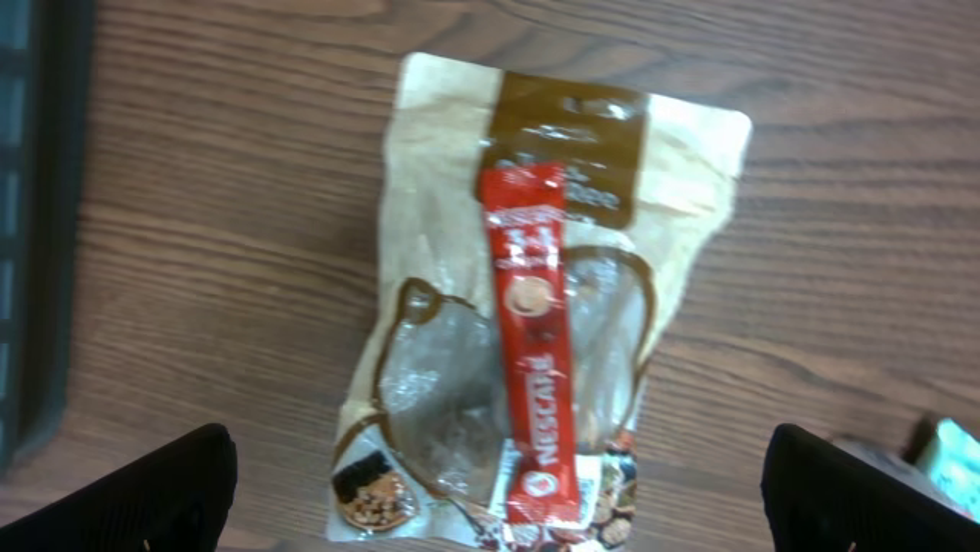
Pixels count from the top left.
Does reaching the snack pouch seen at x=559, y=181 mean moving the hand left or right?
right
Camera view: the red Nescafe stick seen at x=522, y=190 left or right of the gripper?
right
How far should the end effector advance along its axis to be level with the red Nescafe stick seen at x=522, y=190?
12.5 cm
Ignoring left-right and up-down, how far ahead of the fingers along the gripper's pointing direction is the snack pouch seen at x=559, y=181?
12.8 cm
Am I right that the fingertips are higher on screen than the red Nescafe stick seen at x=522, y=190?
no
